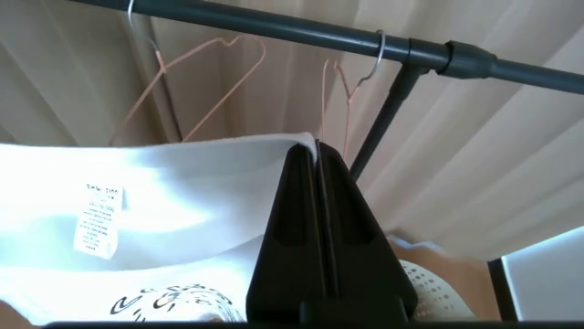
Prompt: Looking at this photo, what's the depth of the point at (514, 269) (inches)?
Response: 52.6 inches

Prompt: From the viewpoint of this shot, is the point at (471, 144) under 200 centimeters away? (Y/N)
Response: Y

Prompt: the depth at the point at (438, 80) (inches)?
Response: 25.1 inches

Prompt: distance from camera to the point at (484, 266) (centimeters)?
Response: 147.9 centimeters

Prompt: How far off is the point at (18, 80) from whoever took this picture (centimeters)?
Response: 84.1 centimeters

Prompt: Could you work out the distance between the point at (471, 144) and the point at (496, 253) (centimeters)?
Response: 88.3 centimeters

